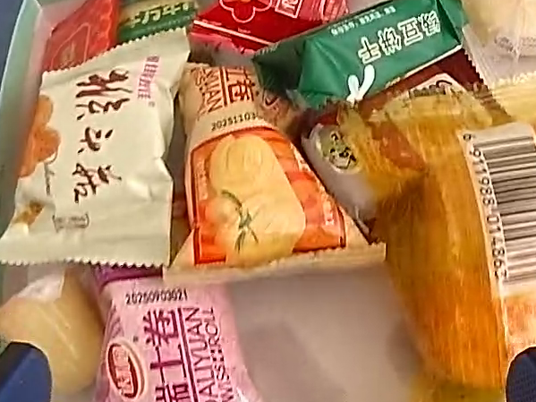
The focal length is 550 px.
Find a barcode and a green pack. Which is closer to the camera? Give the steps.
Barcode: at (527, 209), depth ~ 14.3 cm
Green pack: at (372, 44), depth ~ 17.0 cm
Depths: 14.3 < 17.0
Answer: barcode
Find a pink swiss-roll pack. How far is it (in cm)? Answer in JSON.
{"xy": [175, 371], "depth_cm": 15.5}
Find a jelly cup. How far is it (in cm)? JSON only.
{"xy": [50, 326], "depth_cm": 16.8}
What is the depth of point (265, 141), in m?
0.172
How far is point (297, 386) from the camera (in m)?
0.183
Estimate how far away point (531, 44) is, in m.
0.201
